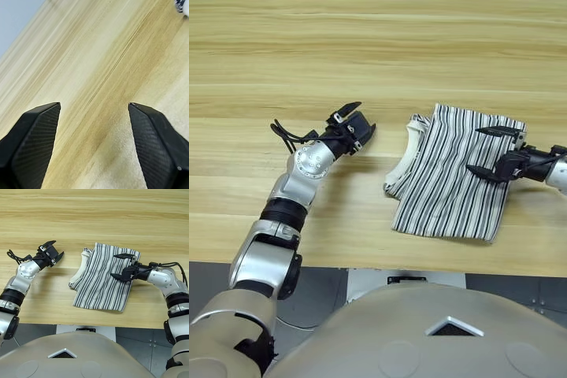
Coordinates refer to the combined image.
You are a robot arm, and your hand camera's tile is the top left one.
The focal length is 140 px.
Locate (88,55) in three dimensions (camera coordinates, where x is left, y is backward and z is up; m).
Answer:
(0.008, -0.209, 0.059)

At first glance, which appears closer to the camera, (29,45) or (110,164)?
(110,164)

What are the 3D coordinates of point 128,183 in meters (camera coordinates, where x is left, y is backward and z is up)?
(-0.024, -0.094, -0.063)

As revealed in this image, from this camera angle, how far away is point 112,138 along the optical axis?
12.0 cm

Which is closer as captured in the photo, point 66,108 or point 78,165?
point 78,165

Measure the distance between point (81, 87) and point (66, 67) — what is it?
0.065 m

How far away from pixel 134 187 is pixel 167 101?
7.1cm

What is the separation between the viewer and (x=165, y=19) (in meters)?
0.161

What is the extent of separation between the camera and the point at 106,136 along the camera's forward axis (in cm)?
12.4

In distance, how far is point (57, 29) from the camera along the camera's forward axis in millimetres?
337

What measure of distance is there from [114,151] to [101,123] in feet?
0.103

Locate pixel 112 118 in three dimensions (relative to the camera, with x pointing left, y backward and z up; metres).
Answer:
(-0.018, -0.131, -0.024)

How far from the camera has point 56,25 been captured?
0.353 meters

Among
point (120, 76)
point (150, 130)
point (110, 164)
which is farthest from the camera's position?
point (120, 76)

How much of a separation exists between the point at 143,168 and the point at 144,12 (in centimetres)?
19.4

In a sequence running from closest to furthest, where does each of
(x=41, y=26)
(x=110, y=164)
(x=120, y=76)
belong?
(x=110, y=164) → (x=120, y=76) → (x=41, y=26)

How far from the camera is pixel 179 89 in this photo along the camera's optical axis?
11.2 centimetres

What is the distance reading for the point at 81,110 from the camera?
0.159 meters

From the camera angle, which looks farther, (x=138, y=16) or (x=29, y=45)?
(x=29, y=45)

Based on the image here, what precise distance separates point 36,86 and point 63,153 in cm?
15.6

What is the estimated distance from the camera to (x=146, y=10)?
0.187m

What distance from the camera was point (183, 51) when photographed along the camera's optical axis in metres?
0.128

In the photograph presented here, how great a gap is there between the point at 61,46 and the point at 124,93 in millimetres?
198
